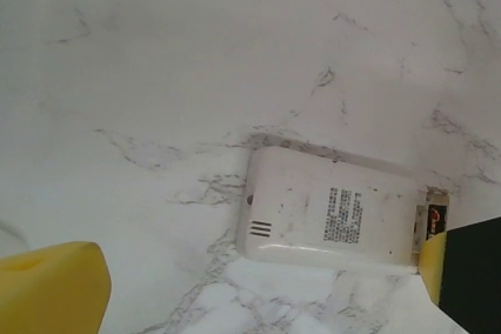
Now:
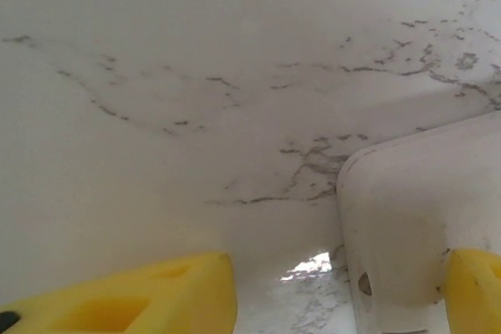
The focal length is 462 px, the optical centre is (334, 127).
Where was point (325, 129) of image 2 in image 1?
[218, 171]
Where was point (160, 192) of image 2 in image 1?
[145, 194]
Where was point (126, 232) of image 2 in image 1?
[129, 211]
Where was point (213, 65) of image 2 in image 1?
[170, 141]
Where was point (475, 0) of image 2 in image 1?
[287, 117]
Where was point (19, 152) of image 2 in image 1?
[92, 172]
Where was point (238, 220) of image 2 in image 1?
[178, 210]
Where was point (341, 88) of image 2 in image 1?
[226, 153]
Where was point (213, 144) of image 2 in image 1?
[169, 174]
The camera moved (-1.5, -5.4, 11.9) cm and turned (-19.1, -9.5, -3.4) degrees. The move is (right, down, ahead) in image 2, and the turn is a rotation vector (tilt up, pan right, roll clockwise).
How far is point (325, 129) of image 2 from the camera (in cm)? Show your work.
Same point in image 1: (218, 171)
Lens distortion: small
With the camera's turn undone = (218, 171) rotated by (19.1, 9.5, 3.4) degrees = (298, 11)
Disparity in y = 11 − 129 = -118 px
Pixels from centre = 11 − 127 = -116 px
Depth = (focal length × move down − pixels from centre × move ahead) ÷ disparity = (462 × (-5.4) − (-116) × 11.9) ÷ (-118) = (-2494.8 − (-1380.4)) ÷ (-118) = -1114.4 ÷ (-118) = 9.4 cm
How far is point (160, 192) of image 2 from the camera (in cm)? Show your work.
Same point in image 1: (145, 194)
Lens distortion: small
With the camera's turn undone = (145, 194) rotated by (19.1, 9.5, 3.4) degrees = (230, 30)
Disparity in y = 30 − 192 = -162 px
Pixels from centre = 30 − 127 = -97 px
Depth = (focal length × move down − pixels from centre × move ahead) ÷ disparity = (462 × (-5.4) − (-97) × 11.9) ÷ (-162) = (-2494.8 − (-1154.3)) ÷ (-162) = -1340.5 ÷ (-162) = 8.3 cm
